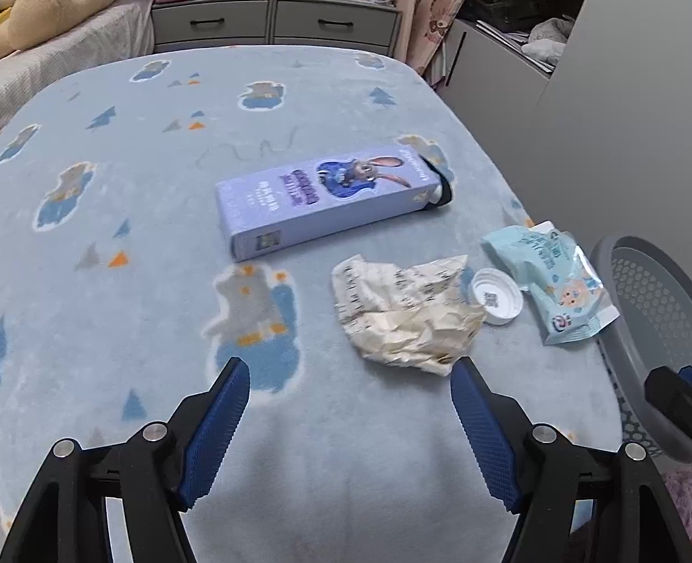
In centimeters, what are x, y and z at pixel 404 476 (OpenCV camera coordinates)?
(2.9, 9.7, 14.8)

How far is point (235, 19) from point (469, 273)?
49.07 inches

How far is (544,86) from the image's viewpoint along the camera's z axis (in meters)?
0.637

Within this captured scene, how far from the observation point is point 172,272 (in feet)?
0.637

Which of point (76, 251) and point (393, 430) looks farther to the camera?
point (76, 251)

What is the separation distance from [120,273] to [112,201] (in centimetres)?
7.9

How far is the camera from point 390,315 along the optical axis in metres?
0.163

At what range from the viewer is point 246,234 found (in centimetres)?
18.7

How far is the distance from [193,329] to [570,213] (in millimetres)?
755

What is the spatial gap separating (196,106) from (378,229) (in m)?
0.260

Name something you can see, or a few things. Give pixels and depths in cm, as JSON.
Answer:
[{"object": "crumpled paper", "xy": [406, 314], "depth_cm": 16.0}, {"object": "box", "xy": [326, 198], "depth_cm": 20.6}, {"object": "table", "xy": [72, 350], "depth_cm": 15.0}, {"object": "cap", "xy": [496, 298], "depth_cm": 22.2}, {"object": "wrapper", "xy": [550, 281], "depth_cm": 20.7}]

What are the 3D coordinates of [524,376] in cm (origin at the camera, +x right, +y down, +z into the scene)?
(11.4, 6.1, 19.0)

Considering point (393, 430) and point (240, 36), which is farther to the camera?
point (240, 36)

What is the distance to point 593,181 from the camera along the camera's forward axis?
1.789 feet

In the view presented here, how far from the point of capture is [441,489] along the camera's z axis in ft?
0.477

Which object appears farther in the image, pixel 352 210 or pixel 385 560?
pixel 352 210

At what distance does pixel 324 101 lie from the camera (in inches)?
14.01

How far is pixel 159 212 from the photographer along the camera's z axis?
8.69 inches
